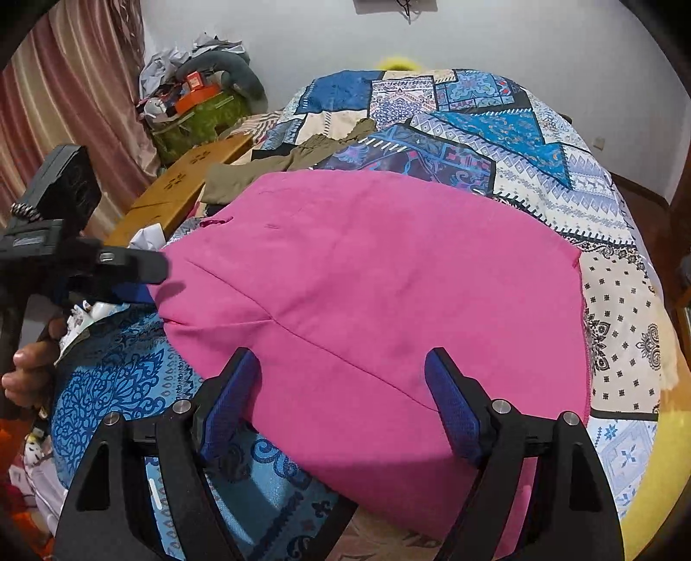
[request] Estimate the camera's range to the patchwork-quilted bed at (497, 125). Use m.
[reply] About 0.312m.
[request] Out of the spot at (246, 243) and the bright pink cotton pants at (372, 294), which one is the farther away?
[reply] The spot at (246, 243).
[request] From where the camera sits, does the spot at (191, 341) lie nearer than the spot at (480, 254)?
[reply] Yes.
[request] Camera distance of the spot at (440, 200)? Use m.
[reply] About 0.185m.
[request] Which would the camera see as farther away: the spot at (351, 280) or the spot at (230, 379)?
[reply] The spot at (351, 280).
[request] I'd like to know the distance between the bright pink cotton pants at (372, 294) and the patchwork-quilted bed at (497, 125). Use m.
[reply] About 0.394m.
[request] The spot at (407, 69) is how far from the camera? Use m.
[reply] About 1.043m.
